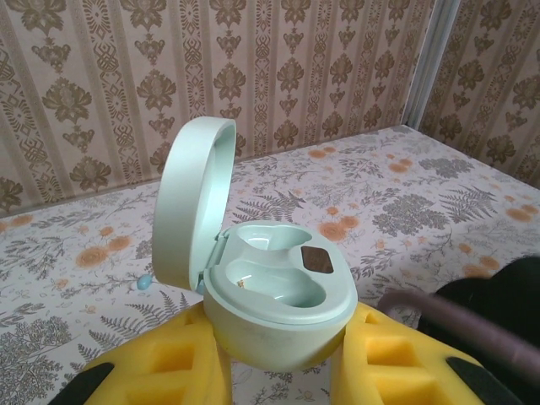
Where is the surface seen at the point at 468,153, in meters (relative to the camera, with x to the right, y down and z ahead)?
(0.518, -0.130, 0.862)

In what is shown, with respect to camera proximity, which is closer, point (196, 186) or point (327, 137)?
point (196, 186)

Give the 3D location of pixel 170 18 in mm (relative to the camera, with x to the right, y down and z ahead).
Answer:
(-168, -304, 535)

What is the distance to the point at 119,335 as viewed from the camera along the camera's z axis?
37.6 centimetres

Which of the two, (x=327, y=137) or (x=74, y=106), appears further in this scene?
(x=327, y=137)

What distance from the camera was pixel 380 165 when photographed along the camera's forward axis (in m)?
0.73

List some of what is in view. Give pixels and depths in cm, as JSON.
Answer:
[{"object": "mint-green charging case", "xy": [278, 304], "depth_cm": 7.1}]

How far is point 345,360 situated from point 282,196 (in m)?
0.56

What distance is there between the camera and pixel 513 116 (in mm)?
746

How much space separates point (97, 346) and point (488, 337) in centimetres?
38.1

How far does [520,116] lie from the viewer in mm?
734

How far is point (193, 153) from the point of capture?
0.224 ft

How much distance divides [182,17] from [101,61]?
150 millimetres

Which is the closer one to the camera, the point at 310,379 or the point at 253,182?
the point at 310,379

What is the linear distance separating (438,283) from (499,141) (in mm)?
519

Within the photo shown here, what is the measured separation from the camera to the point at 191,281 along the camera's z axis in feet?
0.26

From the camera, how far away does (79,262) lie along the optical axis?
459 mm

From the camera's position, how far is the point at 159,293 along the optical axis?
0.43 meters
